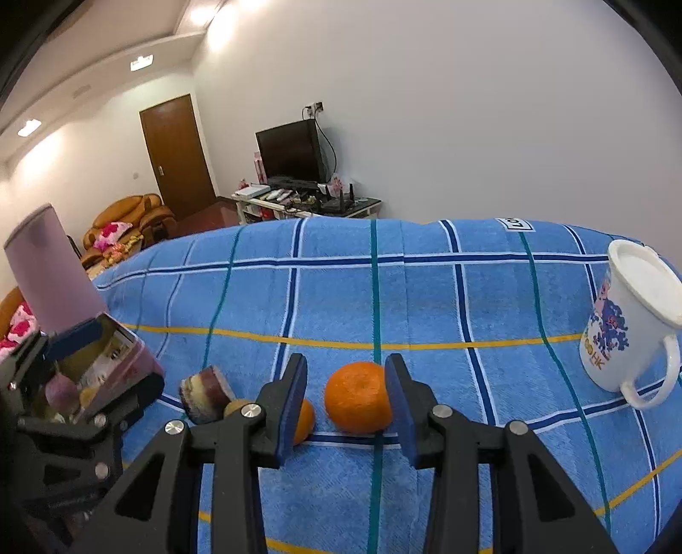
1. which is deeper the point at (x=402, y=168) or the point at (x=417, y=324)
Probably the point at (x=402, y=168).
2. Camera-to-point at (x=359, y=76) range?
That's 105.2 centimetres.
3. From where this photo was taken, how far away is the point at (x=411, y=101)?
Roughly 96.1 centimetres from the viewpoint.
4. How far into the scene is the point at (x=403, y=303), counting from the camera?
The camera is 22.0 centimetres from the point at (x=403, y=303).
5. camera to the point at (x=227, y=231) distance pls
Around 29.2 centimetres.
